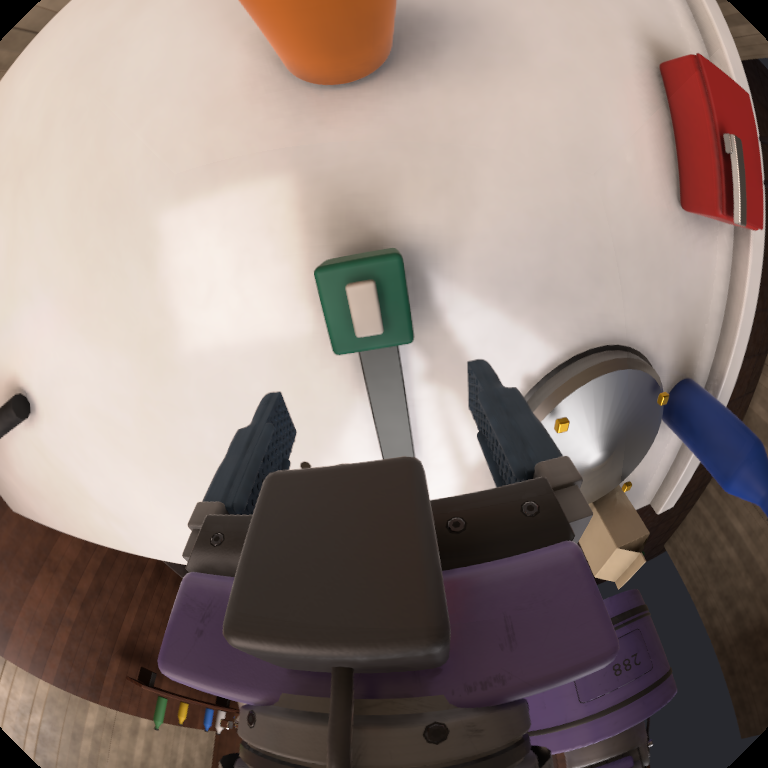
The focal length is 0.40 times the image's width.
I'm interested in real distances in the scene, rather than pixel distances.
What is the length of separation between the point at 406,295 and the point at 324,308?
4.6 cm

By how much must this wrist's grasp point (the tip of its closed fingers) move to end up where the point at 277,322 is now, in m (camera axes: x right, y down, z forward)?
(-0.078, -0.055, 0.068)

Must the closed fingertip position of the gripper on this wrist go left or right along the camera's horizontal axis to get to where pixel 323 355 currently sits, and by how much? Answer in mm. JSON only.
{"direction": "left", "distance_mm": 44}

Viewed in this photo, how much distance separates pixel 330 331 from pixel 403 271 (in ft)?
0.18

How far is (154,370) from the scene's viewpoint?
242 millimetres

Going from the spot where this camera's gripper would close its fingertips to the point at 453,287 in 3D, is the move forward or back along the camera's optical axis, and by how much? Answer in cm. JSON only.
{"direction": "forward", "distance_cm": 5.7}

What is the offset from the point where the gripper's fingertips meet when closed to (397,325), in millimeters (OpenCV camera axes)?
(12, -41, 17)

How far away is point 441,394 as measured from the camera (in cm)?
26.1

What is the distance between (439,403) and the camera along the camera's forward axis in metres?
0.27

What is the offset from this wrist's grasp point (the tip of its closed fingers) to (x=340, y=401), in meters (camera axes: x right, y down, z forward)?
(-0.033, 0.007, 0.105)

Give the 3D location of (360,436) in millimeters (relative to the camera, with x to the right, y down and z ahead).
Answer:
(-22, 48, 282)

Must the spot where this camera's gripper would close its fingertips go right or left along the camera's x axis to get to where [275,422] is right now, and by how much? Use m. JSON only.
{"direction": "left", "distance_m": 0.048}

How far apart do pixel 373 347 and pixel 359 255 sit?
5.6cm

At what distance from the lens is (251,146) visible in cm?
15.8

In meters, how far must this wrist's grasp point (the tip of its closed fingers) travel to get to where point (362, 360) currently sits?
0.07

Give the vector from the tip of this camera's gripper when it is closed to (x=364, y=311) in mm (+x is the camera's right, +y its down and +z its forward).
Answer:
(-7, -47, 6)

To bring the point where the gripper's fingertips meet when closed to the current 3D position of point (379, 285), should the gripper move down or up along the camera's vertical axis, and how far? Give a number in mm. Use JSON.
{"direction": "up", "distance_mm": 61}

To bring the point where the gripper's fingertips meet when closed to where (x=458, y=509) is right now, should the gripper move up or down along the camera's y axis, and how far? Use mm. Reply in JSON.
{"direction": "down", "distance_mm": 21}

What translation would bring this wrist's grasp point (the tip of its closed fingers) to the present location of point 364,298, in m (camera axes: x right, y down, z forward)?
(-0.006, -0.053, 0.002)

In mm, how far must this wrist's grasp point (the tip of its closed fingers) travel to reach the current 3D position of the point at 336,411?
117
